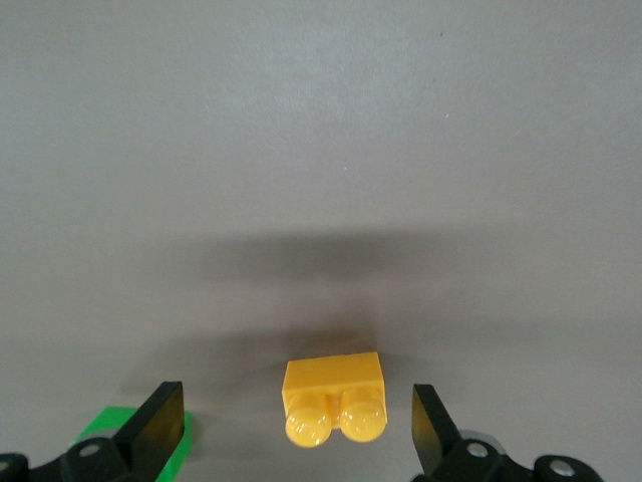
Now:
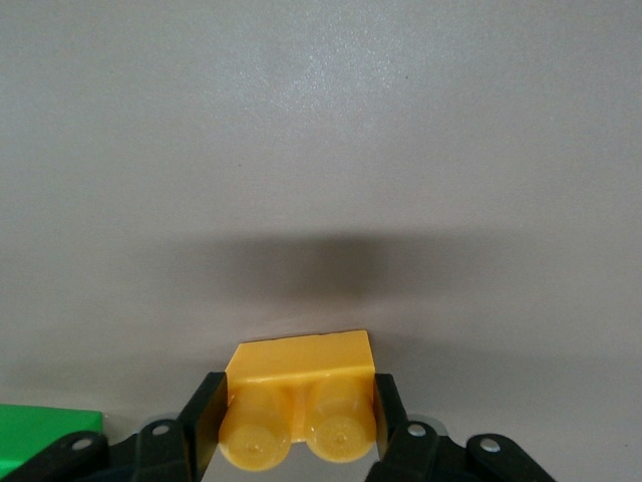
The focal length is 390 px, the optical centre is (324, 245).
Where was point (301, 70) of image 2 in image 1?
[338, 177]
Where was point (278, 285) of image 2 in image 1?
[320, 320]
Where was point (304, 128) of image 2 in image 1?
[340, 214]
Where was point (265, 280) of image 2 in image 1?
[311, 316]
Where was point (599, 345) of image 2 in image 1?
[542, 356]
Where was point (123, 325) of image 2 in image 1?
[209, 349]
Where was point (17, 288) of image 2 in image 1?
[132, 325]
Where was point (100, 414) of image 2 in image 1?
[189, 413]
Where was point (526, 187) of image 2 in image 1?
[490, 252]
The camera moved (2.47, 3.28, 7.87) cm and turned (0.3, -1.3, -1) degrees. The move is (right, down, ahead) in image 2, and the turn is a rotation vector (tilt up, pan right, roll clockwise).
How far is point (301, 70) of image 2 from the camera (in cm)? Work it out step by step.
In image 1: (338, 177)
Lens distortion: small
Without the rotation = (338, 177) rotated by (-0.3, 1.3, 1) degrees = (348, 179)
Shift in y = 179 - 70 = 109 px
Pixels from centre = 179 - 245 = -66 px
Depth = (focal length * move down - pixels from centre * move ahead) / shift = (390 * 3.28 - (-66) * 7.87) / 109 = (1279.2 - (-519.42)) / 109 = 1798.62 / 109 = 16.5 cm
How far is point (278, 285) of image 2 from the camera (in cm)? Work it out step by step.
In image 1: (320, 320)
Lens distortion: small
Without the rotation = (320, 320) rotated by (-0.3, 1.3, 1) degrees = (328, 322)
Shift in x = 328 - 278 = 50 px
Pixels from centre = 328 - 324 = 4 px
Depth = (focal length * move right - pixels from centre * move ahead) / shift = (390 * 2.47 - 4 * 7.87) / 50 = (963.3 - 31.48) / 50 = 931.82 / 50 = 18.6 cm
